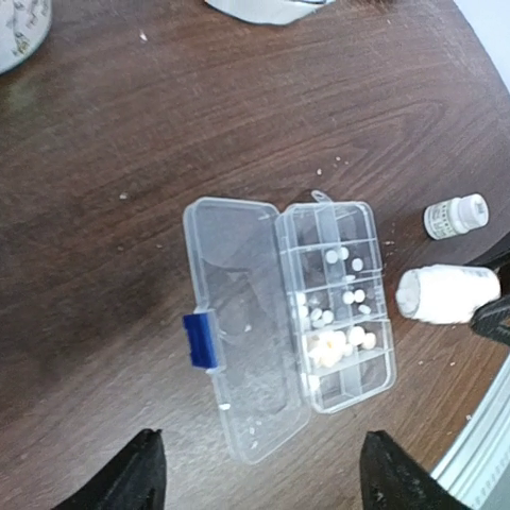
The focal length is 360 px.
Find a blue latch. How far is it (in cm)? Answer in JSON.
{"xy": [198, 323], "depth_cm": 15.4}
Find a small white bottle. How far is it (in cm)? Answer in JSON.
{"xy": [455, 217], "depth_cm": 25.0}
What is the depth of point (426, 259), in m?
0.276
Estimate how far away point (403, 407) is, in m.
0.250
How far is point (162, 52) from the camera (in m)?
0.199
